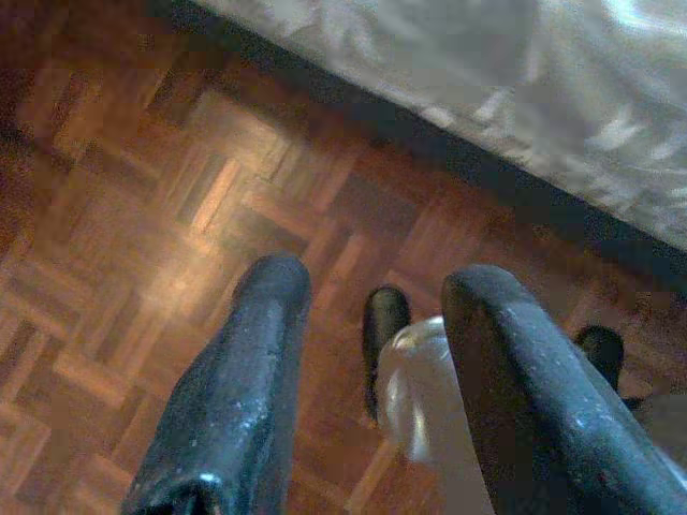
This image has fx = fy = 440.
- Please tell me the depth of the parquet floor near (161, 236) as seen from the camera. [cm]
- 67.9 cm
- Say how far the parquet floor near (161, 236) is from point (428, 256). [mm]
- 419 mm
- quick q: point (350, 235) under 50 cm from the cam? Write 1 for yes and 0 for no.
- 0
